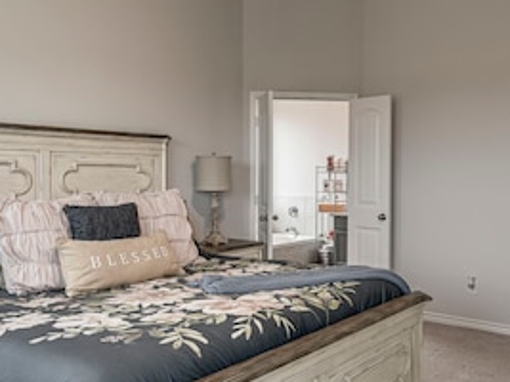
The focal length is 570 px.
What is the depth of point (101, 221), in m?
2.916
